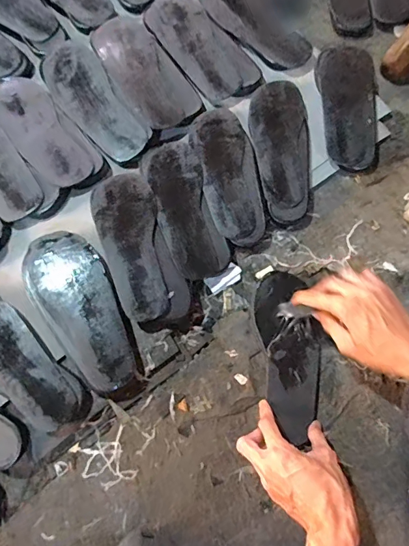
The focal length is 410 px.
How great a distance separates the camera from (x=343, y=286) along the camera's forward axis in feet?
1.677

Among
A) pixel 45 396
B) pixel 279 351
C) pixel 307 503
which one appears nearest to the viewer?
pixel 307 503

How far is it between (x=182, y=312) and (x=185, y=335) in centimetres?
4.4

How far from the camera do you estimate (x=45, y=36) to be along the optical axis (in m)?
0.742

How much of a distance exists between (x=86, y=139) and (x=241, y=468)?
54.2 cm

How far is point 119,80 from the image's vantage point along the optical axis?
693mm

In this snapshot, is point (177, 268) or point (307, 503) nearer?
point (307, 503)

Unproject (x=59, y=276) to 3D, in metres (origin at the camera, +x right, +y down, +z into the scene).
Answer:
(-0.196, 0.005, 0.559)

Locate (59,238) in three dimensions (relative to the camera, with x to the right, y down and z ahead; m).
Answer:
(-0.205, -0.048, 0.583)

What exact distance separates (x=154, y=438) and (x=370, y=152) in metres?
0.552

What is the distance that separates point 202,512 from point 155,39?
756 mm

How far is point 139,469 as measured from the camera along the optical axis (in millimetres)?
536

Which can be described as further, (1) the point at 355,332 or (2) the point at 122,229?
(2) the point at 122,229

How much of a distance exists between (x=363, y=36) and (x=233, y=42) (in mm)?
254

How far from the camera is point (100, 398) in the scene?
0.546 m

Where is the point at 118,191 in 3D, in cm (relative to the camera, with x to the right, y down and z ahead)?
(-12.8, -12.2, 61.6)

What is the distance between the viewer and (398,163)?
69.4 cm

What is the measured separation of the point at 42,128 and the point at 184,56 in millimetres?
275

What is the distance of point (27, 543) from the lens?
517 millimetres

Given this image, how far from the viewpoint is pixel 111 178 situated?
2.068ft

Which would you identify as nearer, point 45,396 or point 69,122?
point 45,396

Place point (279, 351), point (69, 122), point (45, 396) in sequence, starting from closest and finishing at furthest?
1. point (45, 396)
2. point (279, 351)
3. point (69, 122)

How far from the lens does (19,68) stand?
72.3 centimetres
